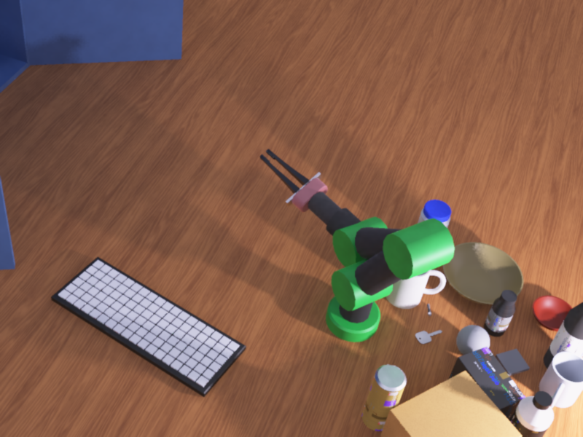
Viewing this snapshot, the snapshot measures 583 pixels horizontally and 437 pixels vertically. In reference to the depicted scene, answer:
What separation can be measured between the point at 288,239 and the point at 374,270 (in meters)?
0.36

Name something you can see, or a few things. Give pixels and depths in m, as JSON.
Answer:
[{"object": "tile", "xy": [512, 362], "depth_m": 1.633}, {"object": "ball", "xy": [472, 339], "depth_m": 1.597}]

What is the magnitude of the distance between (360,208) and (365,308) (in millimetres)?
355

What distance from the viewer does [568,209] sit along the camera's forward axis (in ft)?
6.47

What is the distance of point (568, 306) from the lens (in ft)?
5.67

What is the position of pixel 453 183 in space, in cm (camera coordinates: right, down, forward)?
(37.8, -8.2, 198.9)

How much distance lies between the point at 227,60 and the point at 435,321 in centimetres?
93.3

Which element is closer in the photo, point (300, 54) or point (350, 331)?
point (350, 331)

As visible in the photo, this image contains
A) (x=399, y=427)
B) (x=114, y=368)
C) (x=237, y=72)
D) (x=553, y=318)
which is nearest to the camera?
(x=399, y=427)

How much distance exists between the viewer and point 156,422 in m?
1.46

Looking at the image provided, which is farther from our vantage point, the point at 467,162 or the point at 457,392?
the point at 467,162

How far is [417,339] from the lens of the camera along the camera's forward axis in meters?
1.65

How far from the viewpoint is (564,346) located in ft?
5.18

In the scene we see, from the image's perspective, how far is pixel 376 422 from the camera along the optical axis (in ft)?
4.84

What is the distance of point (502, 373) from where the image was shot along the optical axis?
1.53 m

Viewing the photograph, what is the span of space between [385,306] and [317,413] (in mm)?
291

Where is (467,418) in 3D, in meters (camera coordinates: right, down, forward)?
(0.297, 0.338, 1.440)

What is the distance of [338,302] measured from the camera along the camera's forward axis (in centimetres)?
165.0
